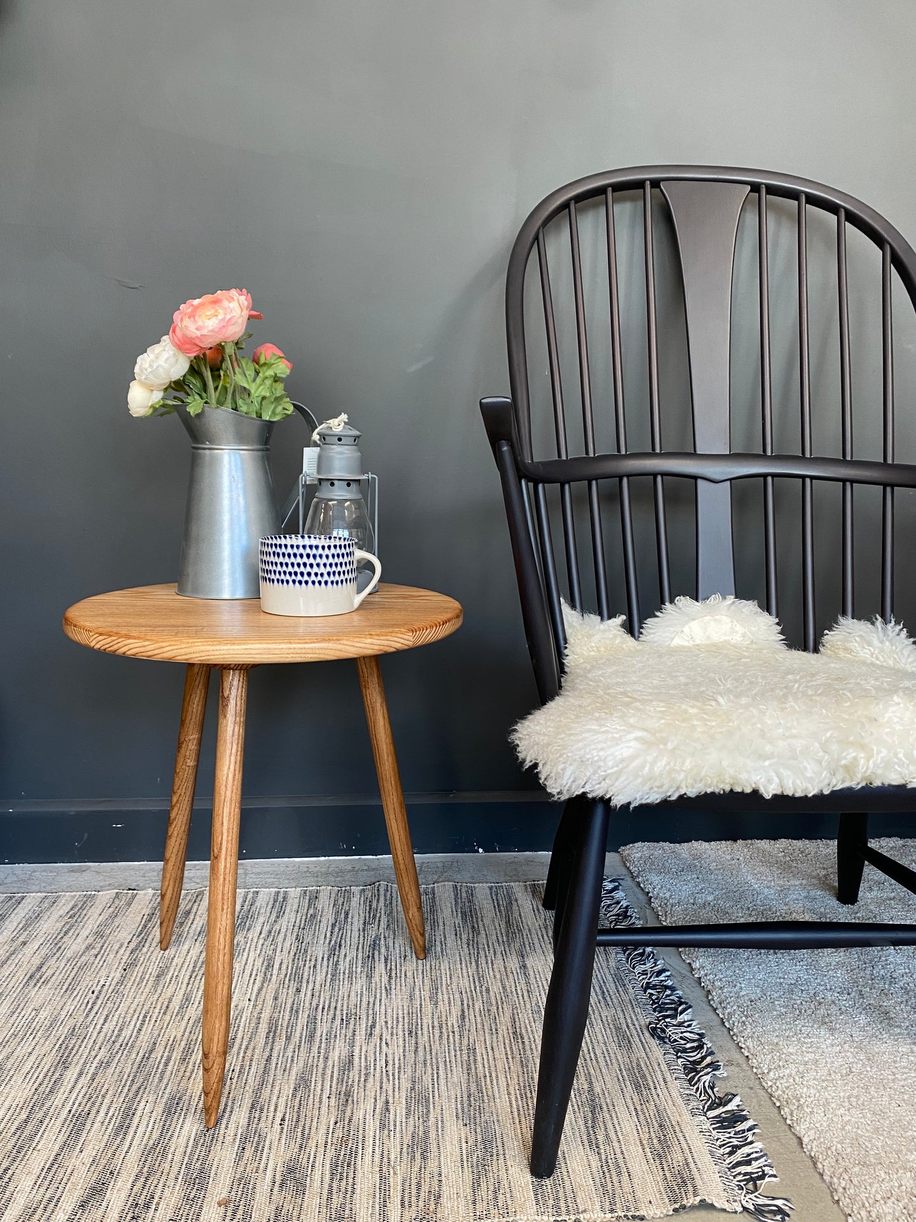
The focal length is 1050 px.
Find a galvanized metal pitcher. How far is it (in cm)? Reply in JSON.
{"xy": [226, 505], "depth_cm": 113.2}
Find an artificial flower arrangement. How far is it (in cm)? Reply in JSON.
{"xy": [210, 363], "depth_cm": 111.9}
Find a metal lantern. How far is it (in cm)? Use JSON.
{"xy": [337, 489], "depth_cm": 117.7}
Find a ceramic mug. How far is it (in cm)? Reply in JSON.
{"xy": [312, 574], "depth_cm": 104.9}
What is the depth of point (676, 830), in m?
1.536
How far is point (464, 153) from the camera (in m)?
1.398
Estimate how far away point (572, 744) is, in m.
0.878
